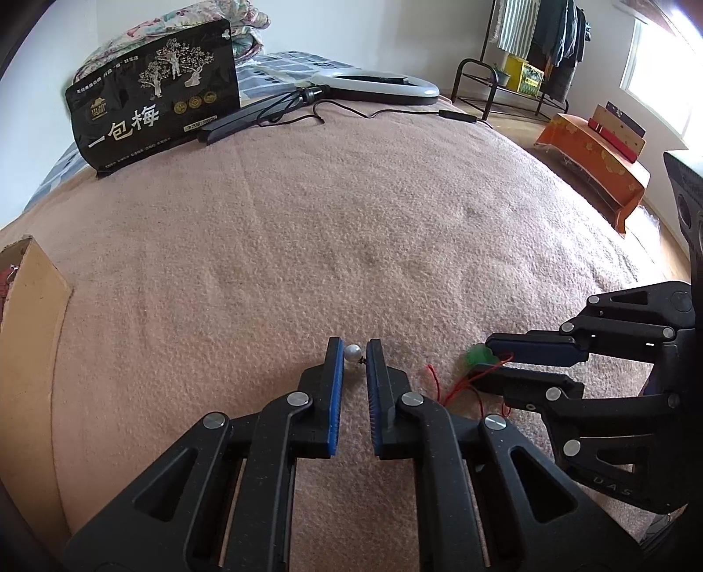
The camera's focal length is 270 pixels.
Query: Check: the spot at pixel (396, 158) nearer than 0.4 metres to camera?
Result: Yes
Query: Roughly how much farther back than the spot at pixel (377, 450) is the spot at pixel (227, 354) in meters? Leave out the unit.
Result: 0.058
Query: As seen in the photo, which lies farther from the camera: the spot at pixel (342, 420) or the spot at pixel (369, 64)?
Result: spot at pixel (369, 64)
Query: What's the as-the-crow-flies distance from the spot at pixel (369, 64) to the spot at pixel (473, 70) in meters? Leave out the unit.
Result: 0.810
Query: What is the distance between the camera and the spot at pixel (473, 70) in meters? Leave out the unit.
Result: 1.419
Query: camera to the spot at pixel (568, 333) distance pls
Answer in meters. Leave out the unit.
Result: 0.103
